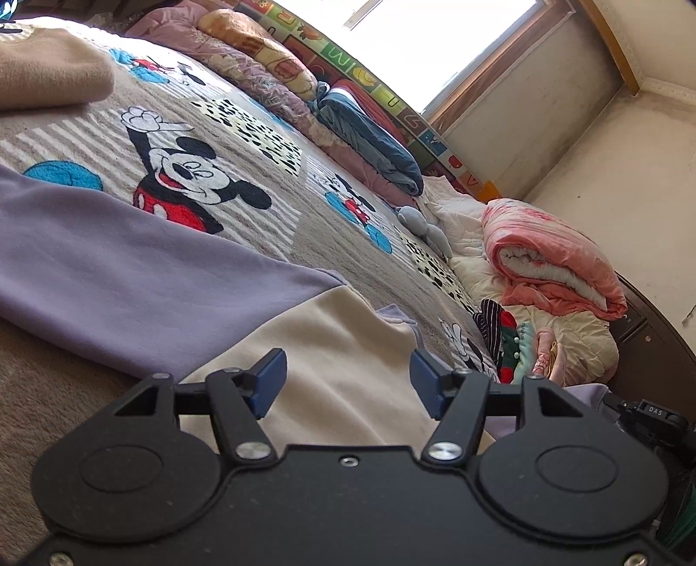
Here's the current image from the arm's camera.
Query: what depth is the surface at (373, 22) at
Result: 1333mm
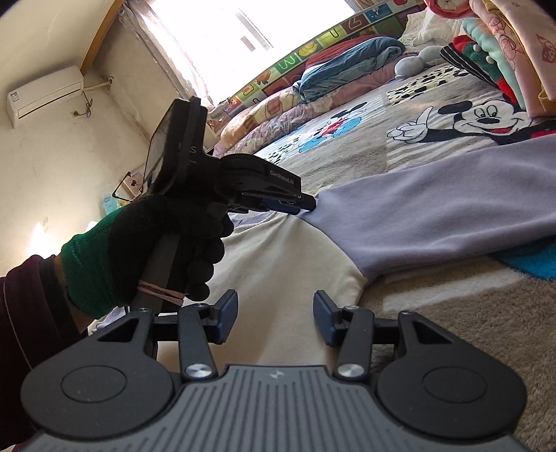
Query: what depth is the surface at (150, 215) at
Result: 172mm
